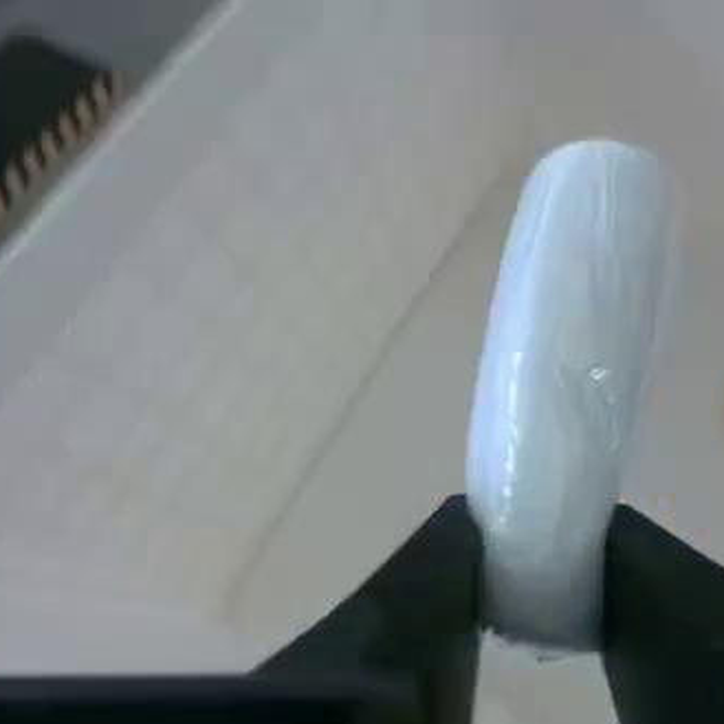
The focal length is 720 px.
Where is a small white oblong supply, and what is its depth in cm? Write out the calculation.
Location: (588, 271)
Opposite edges: (508, 637), (616, 143)
Apparent size = sqrt((616 - 508)^2 + (637 - 143)^2) = 506 px
Actual size ≈ 7.1 cm
Distance = focal length * actual size / apparent size = 720 * 7.1 / 506 = 10.1 cm
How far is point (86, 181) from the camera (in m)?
0.227
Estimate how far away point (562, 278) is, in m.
0.097
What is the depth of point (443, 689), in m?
0.067
